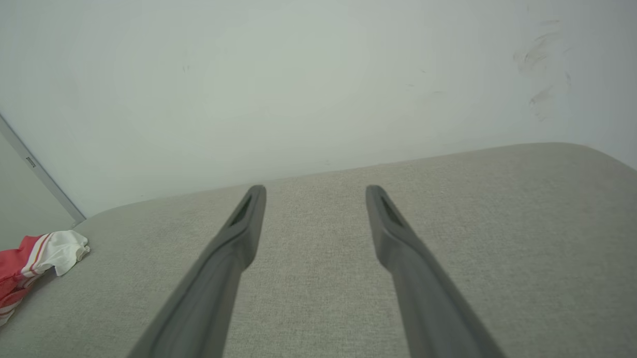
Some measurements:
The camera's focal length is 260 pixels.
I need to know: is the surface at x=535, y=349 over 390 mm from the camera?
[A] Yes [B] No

B

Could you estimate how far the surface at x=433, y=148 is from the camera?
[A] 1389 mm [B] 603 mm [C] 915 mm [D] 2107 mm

B

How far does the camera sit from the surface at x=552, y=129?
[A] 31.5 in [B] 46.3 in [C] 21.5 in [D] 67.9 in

C

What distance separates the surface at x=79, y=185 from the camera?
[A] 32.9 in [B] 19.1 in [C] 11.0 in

A

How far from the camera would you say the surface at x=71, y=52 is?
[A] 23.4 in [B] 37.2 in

A

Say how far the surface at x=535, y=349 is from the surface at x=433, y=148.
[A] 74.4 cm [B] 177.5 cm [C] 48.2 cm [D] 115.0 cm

C

